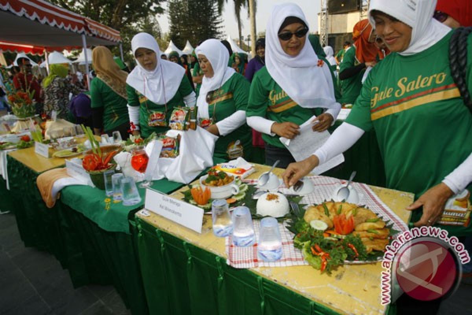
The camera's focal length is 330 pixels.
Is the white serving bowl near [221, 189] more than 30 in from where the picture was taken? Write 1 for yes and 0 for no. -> 1
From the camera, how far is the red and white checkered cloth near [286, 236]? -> About 107.7 cm
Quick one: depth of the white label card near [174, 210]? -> About 119.2 cm
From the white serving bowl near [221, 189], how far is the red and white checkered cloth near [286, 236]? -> About 34.3 cm
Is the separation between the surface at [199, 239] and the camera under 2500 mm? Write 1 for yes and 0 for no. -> 1
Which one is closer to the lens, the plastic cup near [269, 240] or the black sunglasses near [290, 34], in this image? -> The plastic cup
